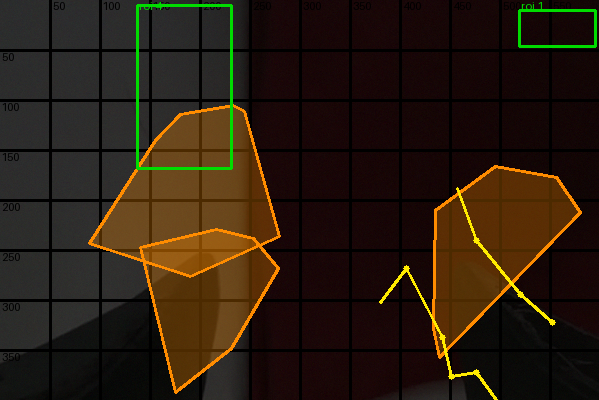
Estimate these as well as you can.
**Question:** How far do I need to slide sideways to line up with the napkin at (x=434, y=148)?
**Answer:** 53 mm right

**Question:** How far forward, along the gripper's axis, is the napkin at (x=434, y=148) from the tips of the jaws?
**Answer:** 142 mm

